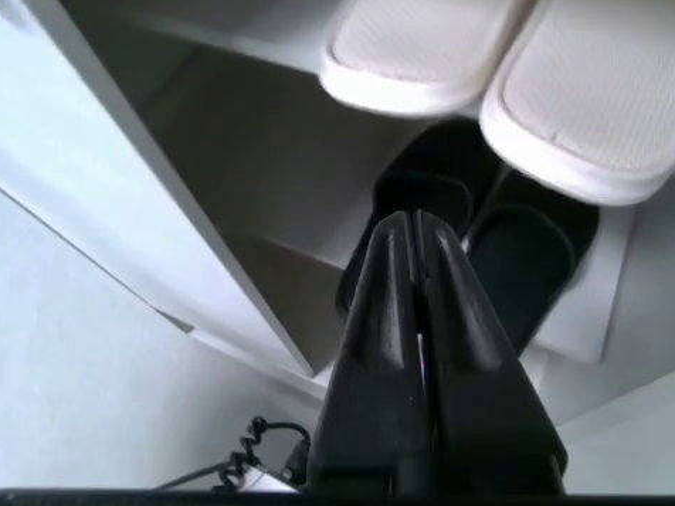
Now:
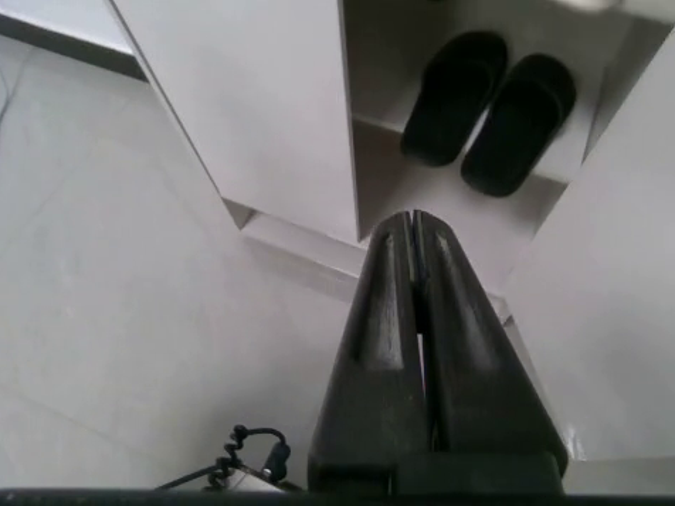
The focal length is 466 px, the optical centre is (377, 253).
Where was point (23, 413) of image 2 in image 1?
out of view
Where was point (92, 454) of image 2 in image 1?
out of view
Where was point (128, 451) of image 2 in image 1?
out of view
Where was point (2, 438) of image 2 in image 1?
out of view
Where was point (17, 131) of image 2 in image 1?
out of view
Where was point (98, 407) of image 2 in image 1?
out of view
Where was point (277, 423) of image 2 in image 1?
out of view
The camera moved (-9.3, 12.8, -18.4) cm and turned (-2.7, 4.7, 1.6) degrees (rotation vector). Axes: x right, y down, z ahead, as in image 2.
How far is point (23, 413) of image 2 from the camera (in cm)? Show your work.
Same point in image 1: out of view, so can't triangulate
Depth by eye ≈ 84.6 cm
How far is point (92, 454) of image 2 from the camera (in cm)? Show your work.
Same point in image 1: out of view, so can't triangulate
Depth by eye ≈ 80.9 cm
